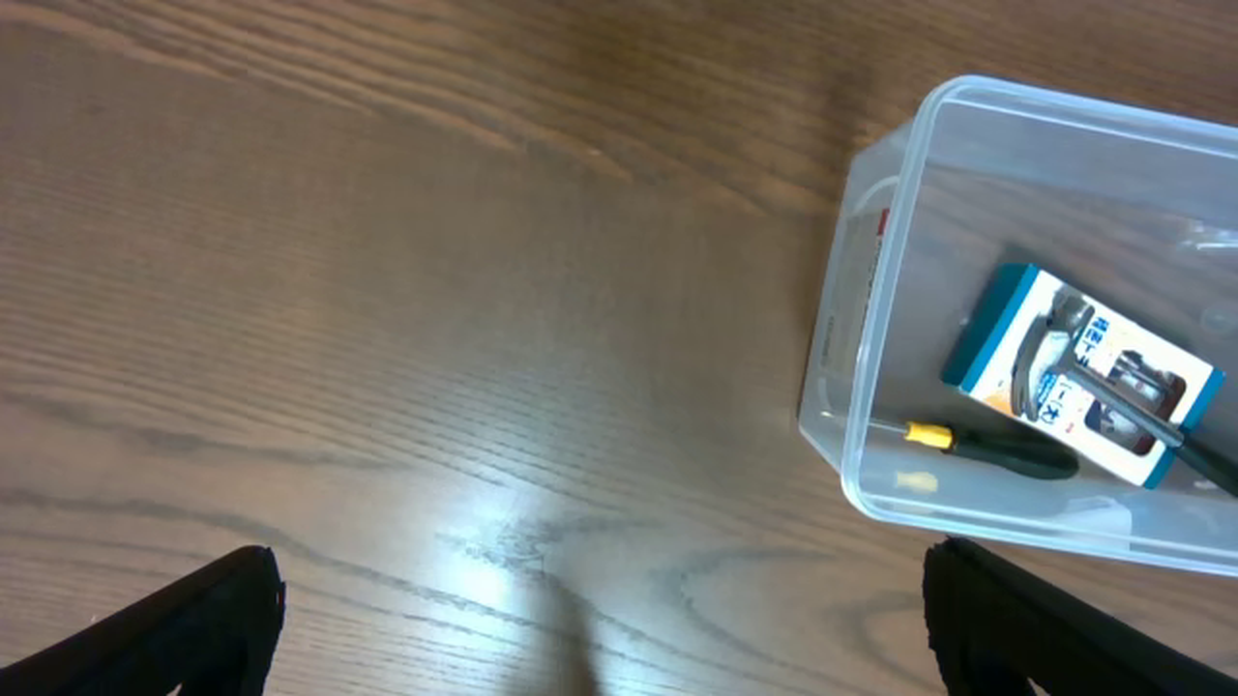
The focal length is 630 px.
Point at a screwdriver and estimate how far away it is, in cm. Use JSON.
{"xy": [1030, 453], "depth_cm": 35.6}
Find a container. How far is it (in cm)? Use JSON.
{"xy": [1072, 184], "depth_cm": 34.9}
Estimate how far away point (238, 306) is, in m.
0.332
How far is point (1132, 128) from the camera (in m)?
0.255
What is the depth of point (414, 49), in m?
0.325
